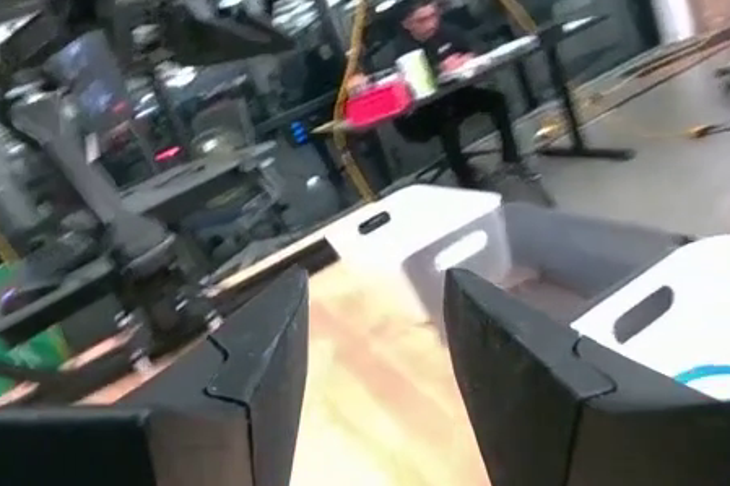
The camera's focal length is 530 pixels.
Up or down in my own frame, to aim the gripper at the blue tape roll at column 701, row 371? Move down.
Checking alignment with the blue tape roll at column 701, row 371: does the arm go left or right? Easy: right.
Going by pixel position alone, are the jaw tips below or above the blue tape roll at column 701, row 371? The jaw tips appear above the blue tape roll at column 701, row 371 in the image.
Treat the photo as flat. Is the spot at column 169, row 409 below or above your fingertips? In the photo, the spot at column 169, row 409 is below the fingertips.
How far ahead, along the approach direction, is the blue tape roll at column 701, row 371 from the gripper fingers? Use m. 0.148 m more.
